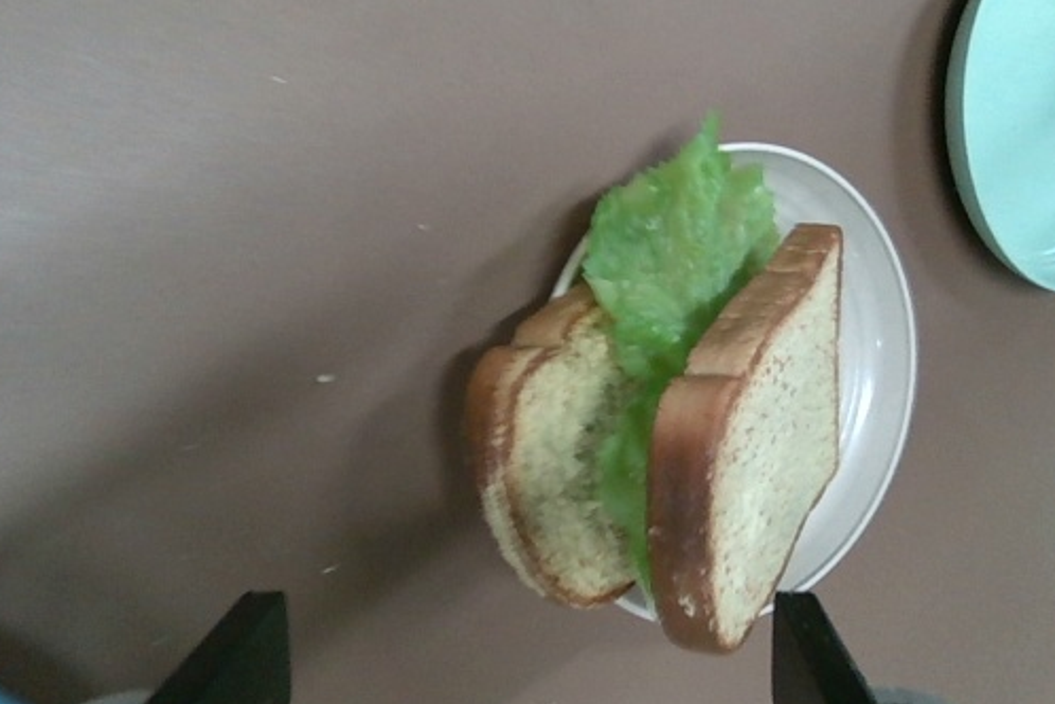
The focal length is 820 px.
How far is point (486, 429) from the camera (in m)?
0.253
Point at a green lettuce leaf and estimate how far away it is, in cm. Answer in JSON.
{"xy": [678, 236], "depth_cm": 27.8}
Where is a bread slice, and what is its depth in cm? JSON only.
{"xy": [744, 427], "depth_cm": 23.4}
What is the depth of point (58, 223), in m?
0.235
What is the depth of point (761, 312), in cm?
25.1
